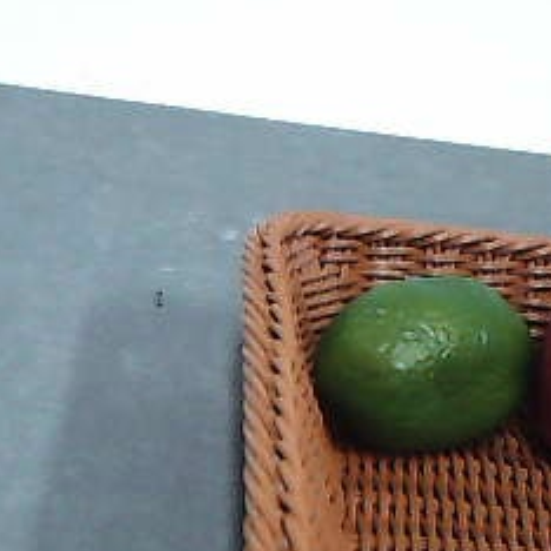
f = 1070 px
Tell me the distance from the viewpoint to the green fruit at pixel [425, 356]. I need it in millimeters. Looks like 335 millimeters.
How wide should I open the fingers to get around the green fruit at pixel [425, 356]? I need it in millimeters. Best guess: 73 millimeters.
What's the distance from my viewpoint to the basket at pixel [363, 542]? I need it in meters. About 0.32 meters.
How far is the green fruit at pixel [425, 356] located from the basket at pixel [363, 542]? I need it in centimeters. That's roughly 6 centimeters.
